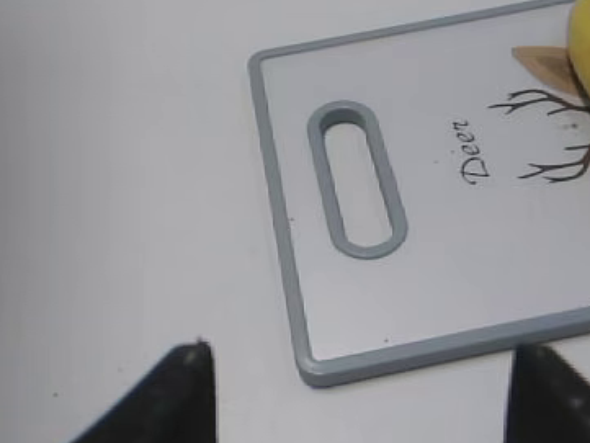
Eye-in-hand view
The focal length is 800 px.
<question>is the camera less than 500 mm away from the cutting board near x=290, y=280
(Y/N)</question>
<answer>Y</answer>
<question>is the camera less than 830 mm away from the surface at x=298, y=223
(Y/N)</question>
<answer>Y</answer>
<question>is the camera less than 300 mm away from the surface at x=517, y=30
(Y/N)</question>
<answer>N</answer>
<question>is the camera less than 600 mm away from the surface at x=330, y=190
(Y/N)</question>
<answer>Y</answer>
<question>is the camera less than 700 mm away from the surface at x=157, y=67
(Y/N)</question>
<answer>Y</answer>
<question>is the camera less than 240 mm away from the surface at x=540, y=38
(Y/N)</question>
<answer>N</answer>
